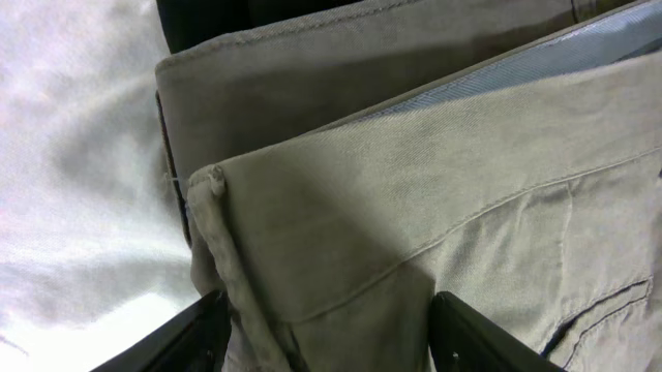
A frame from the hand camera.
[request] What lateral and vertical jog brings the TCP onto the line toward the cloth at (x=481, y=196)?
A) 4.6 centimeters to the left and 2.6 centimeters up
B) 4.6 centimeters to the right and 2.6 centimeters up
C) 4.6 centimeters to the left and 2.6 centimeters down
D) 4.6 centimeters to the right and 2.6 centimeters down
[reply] B)
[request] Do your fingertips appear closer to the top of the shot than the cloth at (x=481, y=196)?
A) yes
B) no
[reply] B)
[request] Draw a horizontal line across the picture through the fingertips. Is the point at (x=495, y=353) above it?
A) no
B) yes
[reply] A)
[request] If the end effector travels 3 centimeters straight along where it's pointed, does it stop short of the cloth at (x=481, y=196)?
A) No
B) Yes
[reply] A)
